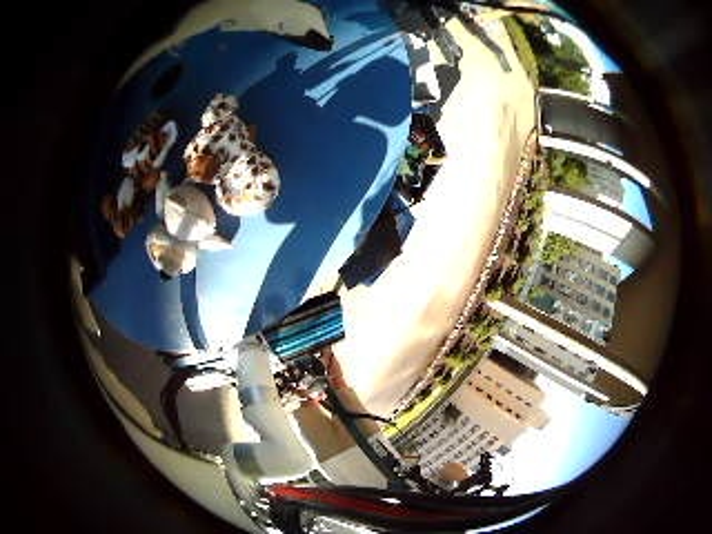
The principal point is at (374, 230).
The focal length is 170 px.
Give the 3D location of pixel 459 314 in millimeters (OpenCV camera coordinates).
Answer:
(1947, 1486, 3292)

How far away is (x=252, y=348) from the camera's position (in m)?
0.318

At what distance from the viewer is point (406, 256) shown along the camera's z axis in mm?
1688

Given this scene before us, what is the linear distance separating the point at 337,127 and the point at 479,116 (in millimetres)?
2827

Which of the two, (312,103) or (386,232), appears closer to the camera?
(312,103)

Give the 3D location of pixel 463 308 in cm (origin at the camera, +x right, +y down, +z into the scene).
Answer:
(205.6, 134.5, 331.0)

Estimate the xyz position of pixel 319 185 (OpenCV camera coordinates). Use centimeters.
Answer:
(-9.4, -11.1, 28.4)

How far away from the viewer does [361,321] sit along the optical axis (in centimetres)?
160.7

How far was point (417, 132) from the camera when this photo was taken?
3.156 feet

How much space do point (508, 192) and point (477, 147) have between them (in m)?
2.070

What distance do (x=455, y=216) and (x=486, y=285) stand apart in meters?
2.714

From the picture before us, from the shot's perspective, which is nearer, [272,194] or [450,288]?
[272,194]

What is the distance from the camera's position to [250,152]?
0.516 ft

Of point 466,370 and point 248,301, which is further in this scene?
point 466,370

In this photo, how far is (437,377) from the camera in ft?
12.056

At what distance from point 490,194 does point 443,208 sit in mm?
1581

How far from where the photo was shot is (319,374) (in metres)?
0.566

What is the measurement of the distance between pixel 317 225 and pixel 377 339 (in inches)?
75.71

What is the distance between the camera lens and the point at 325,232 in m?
0.321

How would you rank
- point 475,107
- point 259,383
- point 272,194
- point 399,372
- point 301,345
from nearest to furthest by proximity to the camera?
1. point 272,194
2. point 259,383
3. point 301,345
4. point 475,107
5. point 399,372

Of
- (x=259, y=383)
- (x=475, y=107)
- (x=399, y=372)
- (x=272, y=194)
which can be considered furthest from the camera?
(x=399, y=372)

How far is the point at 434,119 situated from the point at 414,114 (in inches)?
28.98

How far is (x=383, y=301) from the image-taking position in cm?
169.7
